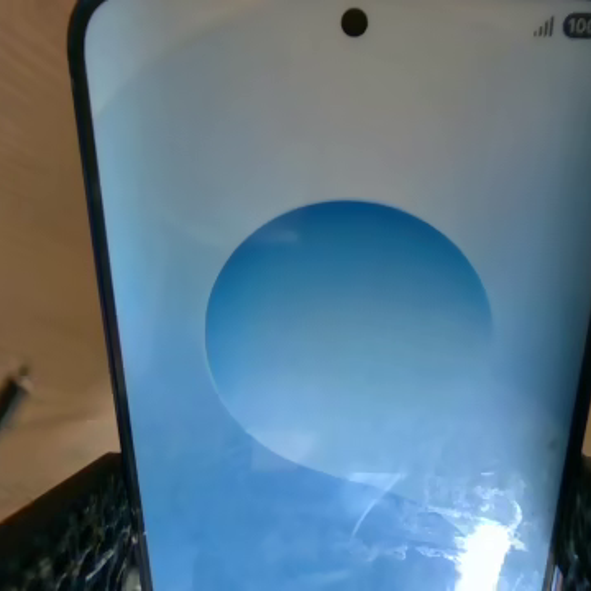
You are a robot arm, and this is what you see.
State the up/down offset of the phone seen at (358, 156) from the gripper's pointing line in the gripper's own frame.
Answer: Up: 2.3 in
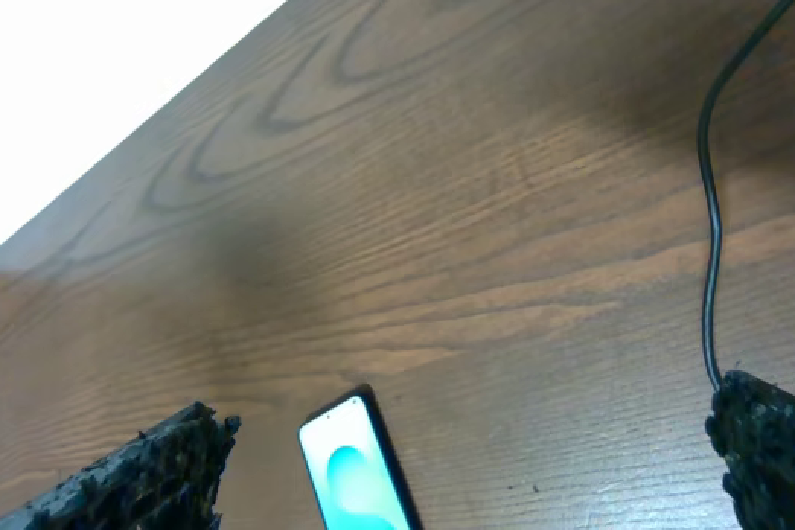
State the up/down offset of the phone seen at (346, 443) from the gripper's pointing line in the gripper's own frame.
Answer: Down: 7.7 in
